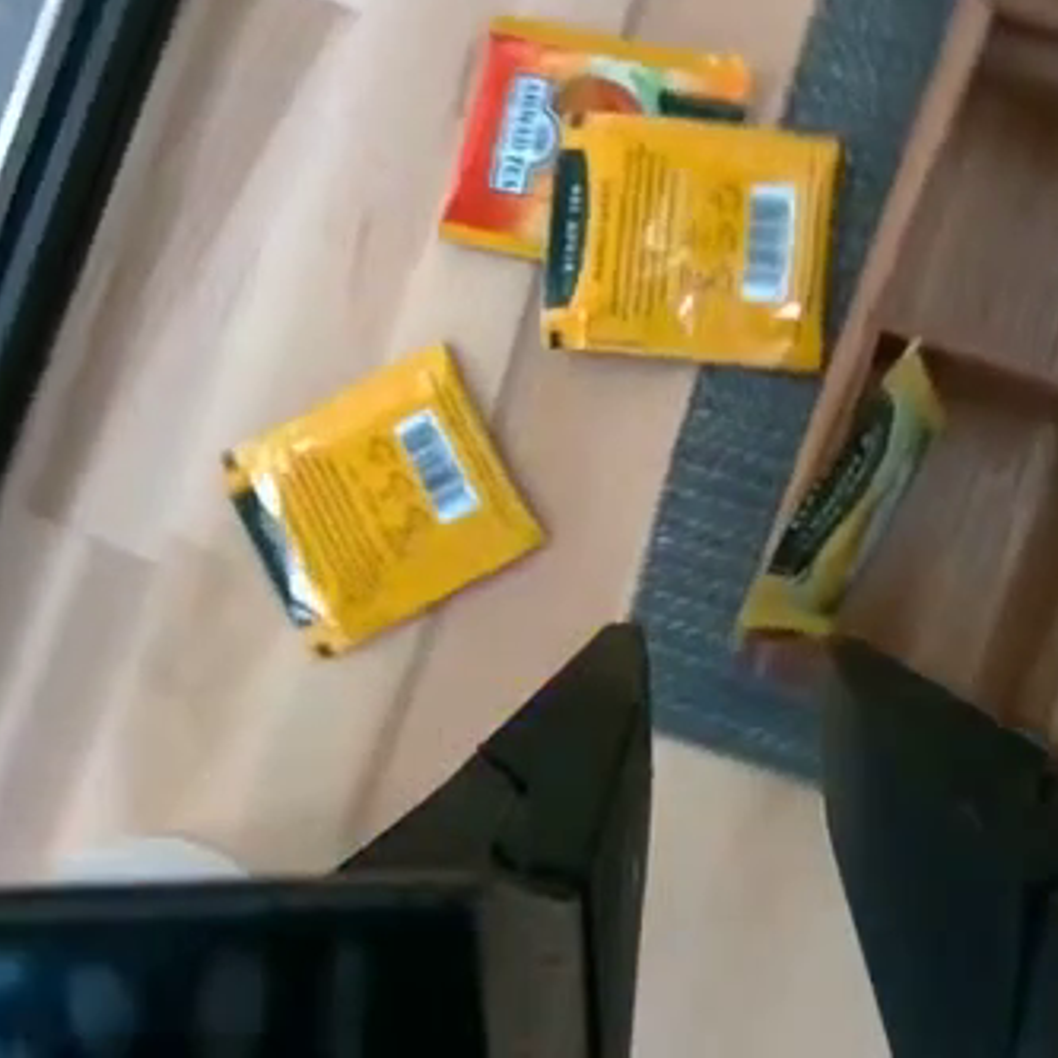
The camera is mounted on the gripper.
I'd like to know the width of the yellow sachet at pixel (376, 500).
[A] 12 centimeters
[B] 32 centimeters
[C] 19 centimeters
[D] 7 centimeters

[D]

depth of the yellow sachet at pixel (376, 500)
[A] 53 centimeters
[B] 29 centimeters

[B]

